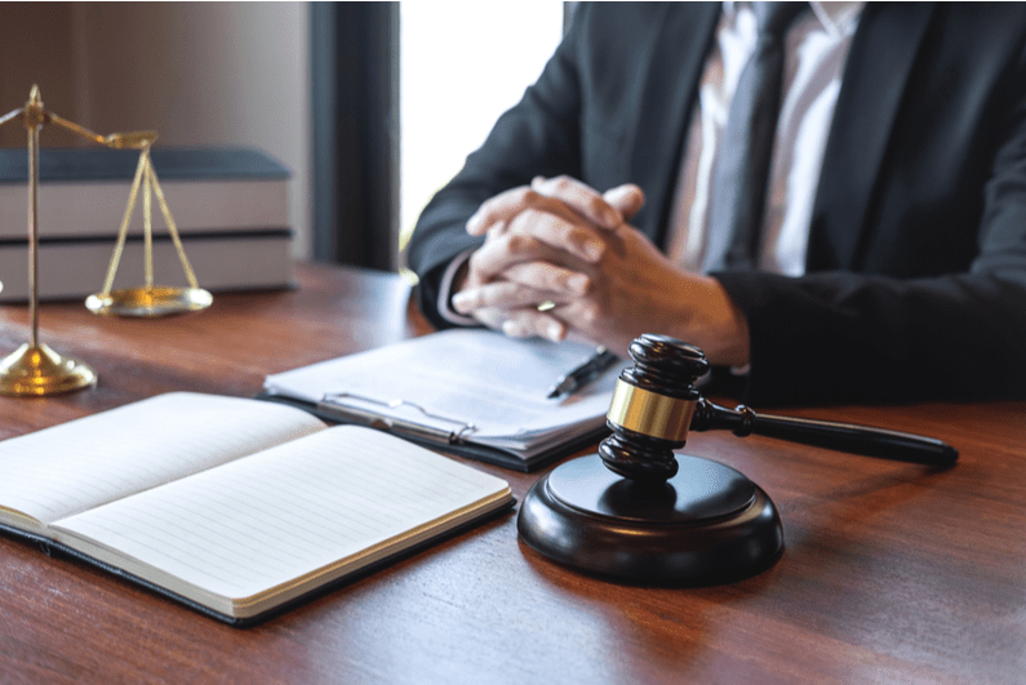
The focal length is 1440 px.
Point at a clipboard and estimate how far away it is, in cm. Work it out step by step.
Position in the image: (443, 436)
Opposite edges: (257, 397), (595, 444)
Span in pixels = √((595 − 257)² + (444 − 397)²) = 341 px
True span ≈ 16.4 cm
Depth = focal length × true span ÷ span in pixels = 1440 × 16.4 ÷ 341 = 69.3 cm
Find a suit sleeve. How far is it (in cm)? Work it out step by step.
Position in the image: (502, 167)
Opposite edges: (417, 296), (590, 12)
Span in pixels = √((590 − 417)² + (296 − 12)²) = 333 px
True span ≈ 27.7 cm
Depth = focal length × true span ÷ span in pixels = 1440 × 27.7 ÷ 333 = 119.8 cm
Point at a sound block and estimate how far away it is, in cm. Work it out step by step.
Position in the image: (653, 524)
Opposite edges: (519, 514), (782, 532)
Span in pixels = √((782 − 519)² + (532 − 514)²) = 264 px
True span ≈ 10.3 cm
Depth = focal length × true span ÷ span in pixels = 1440 × 10.3 ÷ 264 = 56.2 cm
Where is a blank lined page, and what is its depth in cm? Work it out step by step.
Position in the image: (284, 511)
Opposite edges: (56, 526), (501, 480)
Span in pixels = √((501 − 56)² + (526 − 480)²) = 447 px
True span ≈ 18.0 cm
Depth = focal length × true span ÷ span in pixels = 1440 × 18.0 ÷ 447 = 58.0 cm
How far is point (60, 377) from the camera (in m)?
0.77
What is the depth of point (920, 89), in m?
1.02
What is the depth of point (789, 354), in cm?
79.6
